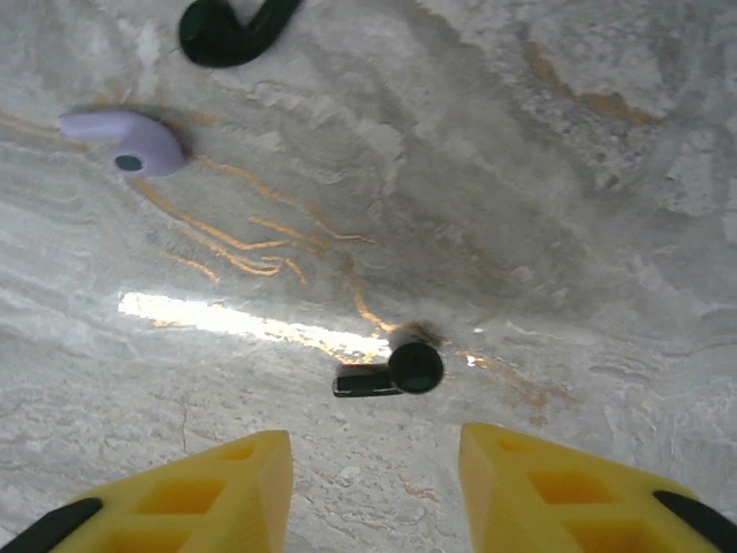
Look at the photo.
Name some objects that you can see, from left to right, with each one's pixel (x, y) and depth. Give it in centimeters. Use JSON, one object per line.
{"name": "purple wireless earbud", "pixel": [146, 149], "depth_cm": 10.3}
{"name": "black wireless earbud", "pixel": [211, 33], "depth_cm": 9.4}
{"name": "black wireless earbud", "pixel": [413, 369], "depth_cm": 12.2}

